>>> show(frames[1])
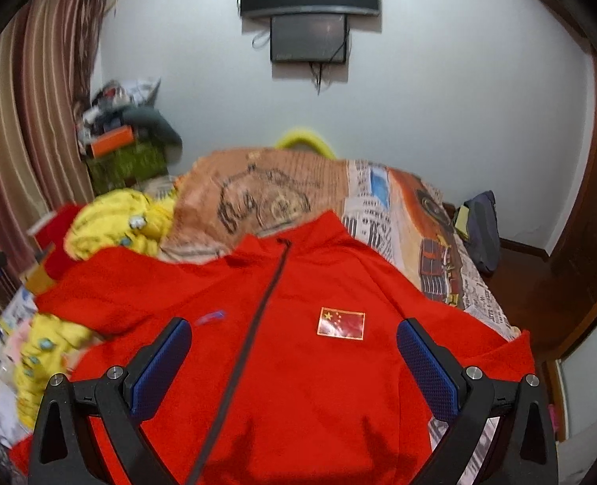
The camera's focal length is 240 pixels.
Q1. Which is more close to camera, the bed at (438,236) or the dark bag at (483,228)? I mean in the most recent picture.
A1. The nearer one is the bed.

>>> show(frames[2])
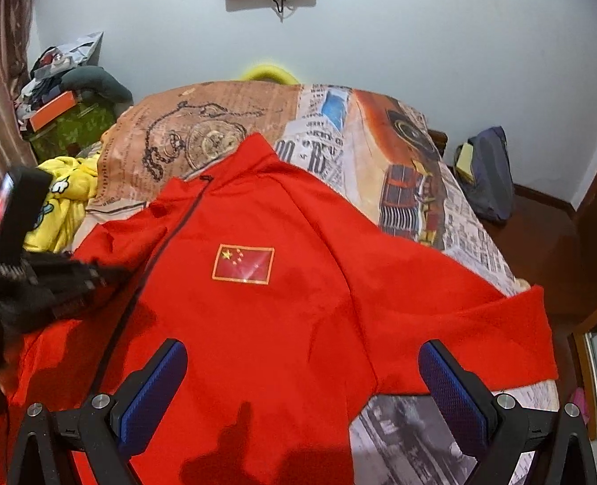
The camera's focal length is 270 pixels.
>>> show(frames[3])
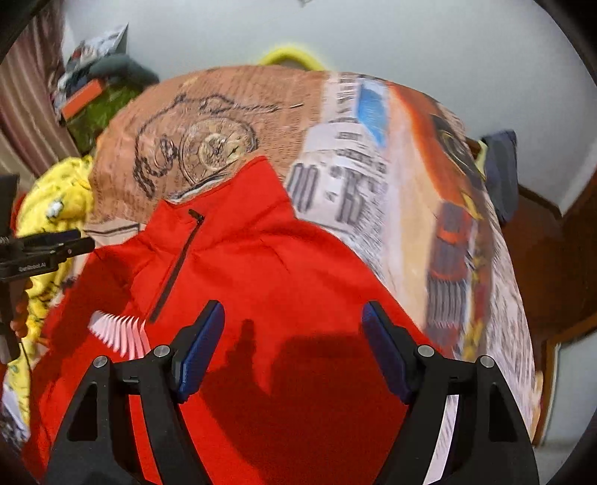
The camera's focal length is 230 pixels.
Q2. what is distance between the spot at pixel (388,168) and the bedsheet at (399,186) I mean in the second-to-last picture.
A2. Roughly 4.2 cm in a straight line.

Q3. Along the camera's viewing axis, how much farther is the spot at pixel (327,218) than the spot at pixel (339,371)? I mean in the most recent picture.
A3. 8.8 cm more distance.

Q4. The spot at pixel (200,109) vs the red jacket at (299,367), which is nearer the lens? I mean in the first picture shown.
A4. Looks like the red jacket at (299,367).

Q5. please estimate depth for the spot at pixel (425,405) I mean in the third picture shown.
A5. Roughly 4.5 cm from the viewpoint.

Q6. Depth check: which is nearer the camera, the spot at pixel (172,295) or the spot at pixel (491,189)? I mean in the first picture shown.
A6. I'd say the spot at pixel (172,295).

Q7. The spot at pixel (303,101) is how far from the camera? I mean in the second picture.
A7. The depth is 56.1 cm.

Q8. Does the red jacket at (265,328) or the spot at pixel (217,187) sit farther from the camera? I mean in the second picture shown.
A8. It would be the spot at pixel (217,187).

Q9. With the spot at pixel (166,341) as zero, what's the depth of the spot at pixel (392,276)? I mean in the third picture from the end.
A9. The spot at pixel (392,276) is farther by 25.6 cm.

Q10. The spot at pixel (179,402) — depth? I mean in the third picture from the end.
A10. It's about 19.2 cm away.

